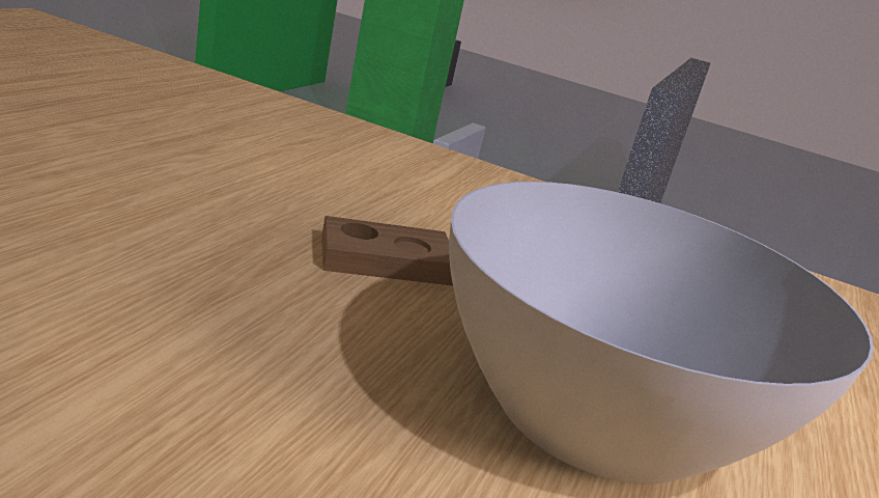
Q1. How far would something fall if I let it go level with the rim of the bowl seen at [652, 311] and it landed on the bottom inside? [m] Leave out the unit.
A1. 0.084

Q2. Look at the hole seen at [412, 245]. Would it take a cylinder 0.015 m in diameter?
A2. Yes.

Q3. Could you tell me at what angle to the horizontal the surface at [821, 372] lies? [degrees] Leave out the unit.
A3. 68

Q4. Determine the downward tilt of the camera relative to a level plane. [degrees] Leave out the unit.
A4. 24

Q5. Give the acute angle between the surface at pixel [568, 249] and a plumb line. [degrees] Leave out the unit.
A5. 25

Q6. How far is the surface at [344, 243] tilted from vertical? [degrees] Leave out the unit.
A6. 90

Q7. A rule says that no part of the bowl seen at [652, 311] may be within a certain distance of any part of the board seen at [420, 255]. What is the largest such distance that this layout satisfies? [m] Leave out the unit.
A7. 0.056

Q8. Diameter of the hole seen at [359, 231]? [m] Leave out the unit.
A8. 0.025

